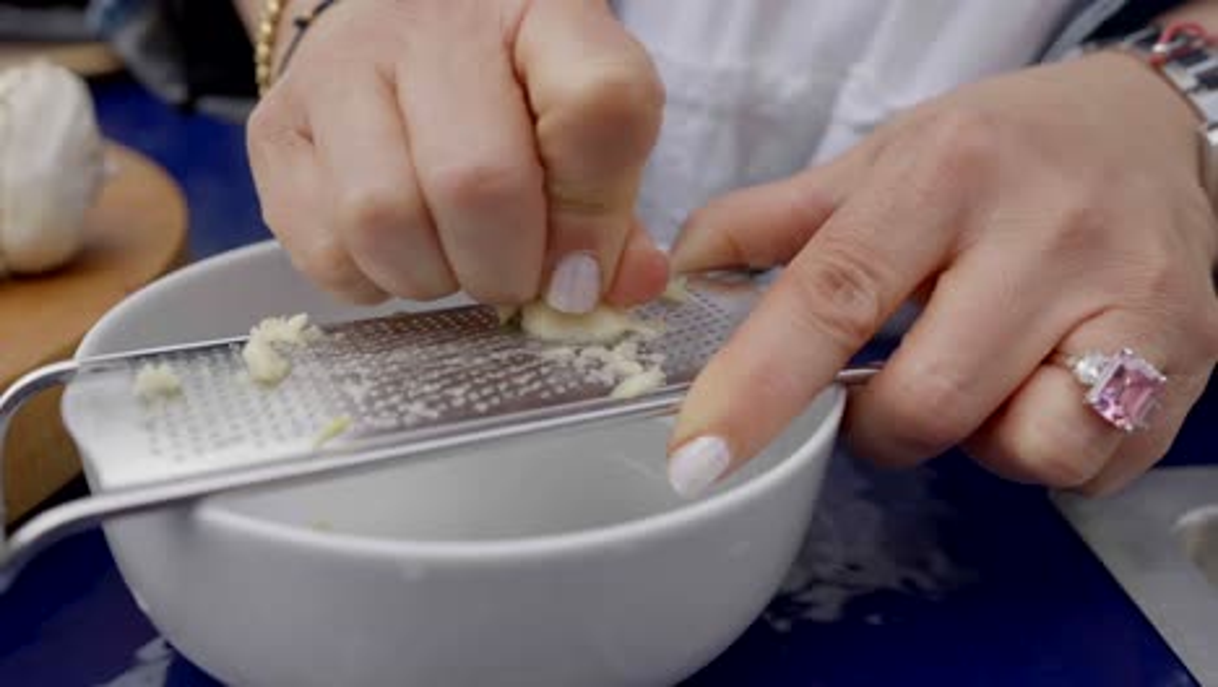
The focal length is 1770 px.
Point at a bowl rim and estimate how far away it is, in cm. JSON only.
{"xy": [480, 547], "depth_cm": 35.3}
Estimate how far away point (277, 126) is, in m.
0.482
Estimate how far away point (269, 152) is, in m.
0.483
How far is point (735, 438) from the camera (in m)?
0.407
